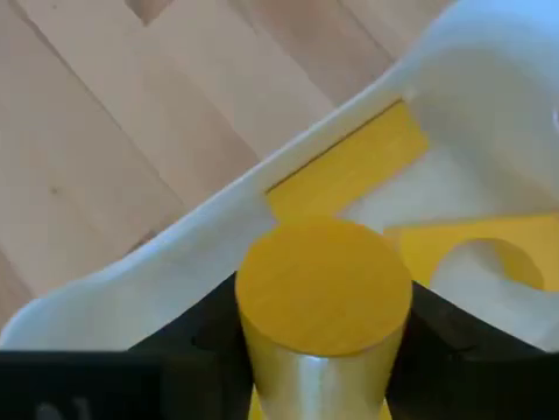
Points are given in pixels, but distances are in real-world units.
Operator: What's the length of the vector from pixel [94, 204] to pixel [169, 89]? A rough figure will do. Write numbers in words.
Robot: seven centimetres
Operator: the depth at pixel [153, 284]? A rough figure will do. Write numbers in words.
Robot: nineteen centimetres
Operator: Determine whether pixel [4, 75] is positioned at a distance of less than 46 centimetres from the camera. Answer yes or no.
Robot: yes
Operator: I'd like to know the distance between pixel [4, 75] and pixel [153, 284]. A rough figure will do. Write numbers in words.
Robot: fourteen centimetres
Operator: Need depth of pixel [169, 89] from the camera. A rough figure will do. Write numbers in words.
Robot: nineteen centimetres
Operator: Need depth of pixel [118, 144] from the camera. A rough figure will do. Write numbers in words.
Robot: nineteen centimetres
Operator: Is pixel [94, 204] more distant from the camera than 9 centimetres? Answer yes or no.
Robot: yes
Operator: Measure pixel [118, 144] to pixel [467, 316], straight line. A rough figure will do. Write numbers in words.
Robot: eighteen centimetres
